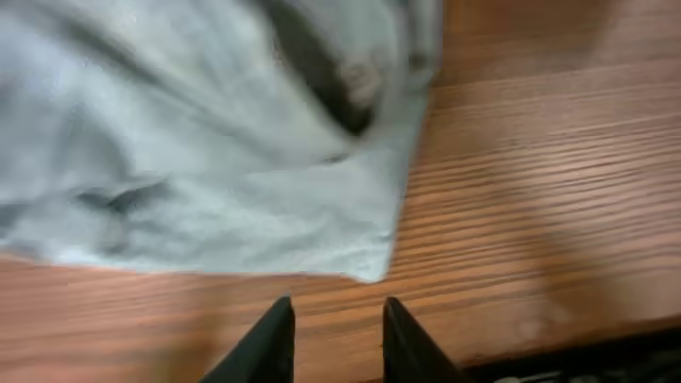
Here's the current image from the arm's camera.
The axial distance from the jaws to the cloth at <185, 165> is 11 cm.
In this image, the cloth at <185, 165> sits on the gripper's left.
